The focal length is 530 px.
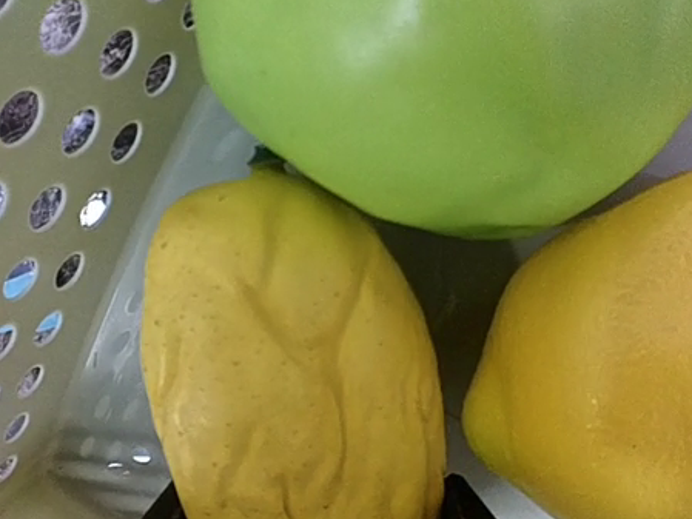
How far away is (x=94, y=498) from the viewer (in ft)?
0.407

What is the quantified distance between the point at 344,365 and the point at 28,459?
0.329 ft

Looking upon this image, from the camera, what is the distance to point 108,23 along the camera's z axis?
0.070 m

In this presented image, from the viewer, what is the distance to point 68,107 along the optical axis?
73 mm

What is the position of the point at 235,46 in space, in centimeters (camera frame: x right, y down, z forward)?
(-1.2, -2.3, 5.4)

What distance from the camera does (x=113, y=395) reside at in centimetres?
12.3

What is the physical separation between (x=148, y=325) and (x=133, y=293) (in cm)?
5.5

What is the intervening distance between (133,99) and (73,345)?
0.062 meters

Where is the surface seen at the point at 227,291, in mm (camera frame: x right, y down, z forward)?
(-16, 4, 69)

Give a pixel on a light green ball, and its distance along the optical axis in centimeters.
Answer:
[456, 33], 4.4 centimeters

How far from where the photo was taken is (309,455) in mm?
69

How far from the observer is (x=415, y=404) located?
7.8 centimetres

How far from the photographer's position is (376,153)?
0.055m

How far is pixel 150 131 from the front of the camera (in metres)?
0.100

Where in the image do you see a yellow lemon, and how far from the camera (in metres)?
(655, 356), 0.059 metres

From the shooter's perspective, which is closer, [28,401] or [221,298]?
[221,298]

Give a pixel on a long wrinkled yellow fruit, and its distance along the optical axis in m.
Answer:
(296, 373), 0.070 m

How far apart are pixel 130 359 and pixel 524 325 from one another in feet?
0.307

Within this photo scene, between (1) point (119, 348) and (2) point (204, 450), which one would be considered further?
(1) point (119, 348)

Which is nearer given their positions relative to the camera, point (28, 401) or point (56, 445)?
point (28, 401)
